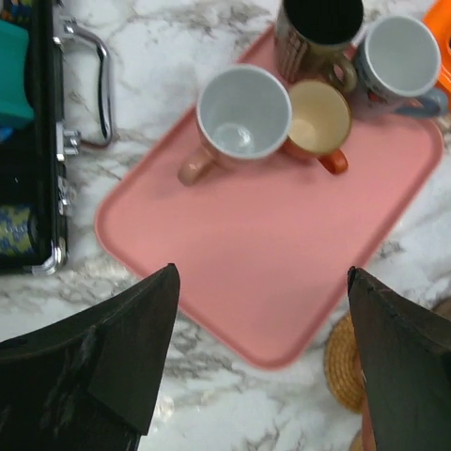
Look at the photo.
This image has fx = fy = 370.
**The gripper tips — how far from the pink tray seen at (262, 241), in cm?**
19.8

